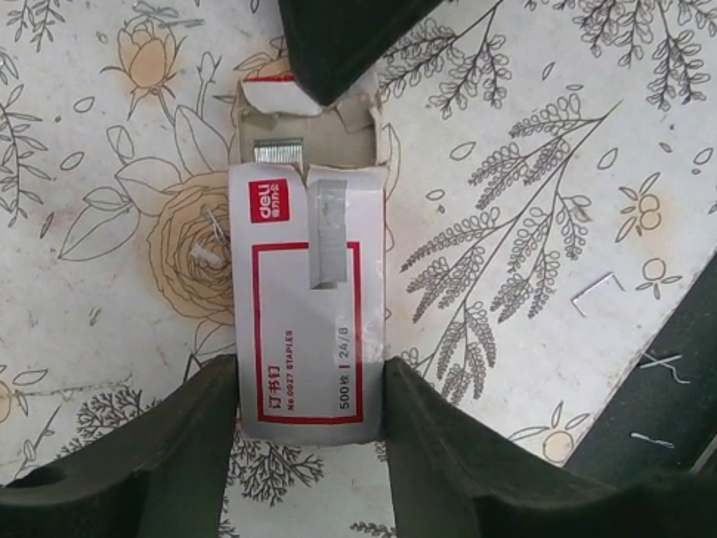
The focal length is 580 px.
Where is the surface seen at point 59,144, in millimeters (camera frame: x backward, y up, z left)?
(-153, 34, 81)

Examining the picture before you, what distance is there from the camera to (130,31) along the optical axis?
15.2cm

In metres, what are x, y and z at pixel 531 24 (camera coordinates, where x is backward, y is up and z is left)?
(-0.152, 0.062, -0.044)

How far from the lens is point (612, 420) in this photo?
0.555 ft

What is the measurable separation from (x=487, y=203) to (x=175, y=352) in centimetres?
9.2

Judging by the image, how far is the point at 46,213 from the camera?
153 mm

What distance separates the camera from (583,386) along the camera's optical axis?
0.500 feet

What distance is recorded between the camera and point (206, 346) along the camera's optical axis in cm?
15.3

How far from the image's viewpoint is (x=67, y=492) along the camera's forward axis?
63 mm

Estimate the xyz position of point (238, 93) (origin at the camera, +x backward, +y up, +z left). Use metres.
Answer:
(-0.152, 0.046, 0.032)

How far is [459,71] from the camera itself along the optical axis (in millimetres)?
152

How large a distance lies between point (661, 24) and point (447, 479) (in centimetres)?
13.4

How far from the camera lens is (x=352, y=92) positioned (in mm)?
151

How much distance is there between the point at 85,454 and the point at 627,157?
141 millimetres

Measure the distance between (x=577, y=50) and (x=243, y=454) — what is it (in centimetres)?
13.7

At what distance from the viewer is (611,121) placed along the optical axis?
152mm

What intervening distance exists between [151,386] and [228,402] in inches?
1.37

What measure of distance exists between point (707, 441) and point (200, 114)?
0.171m
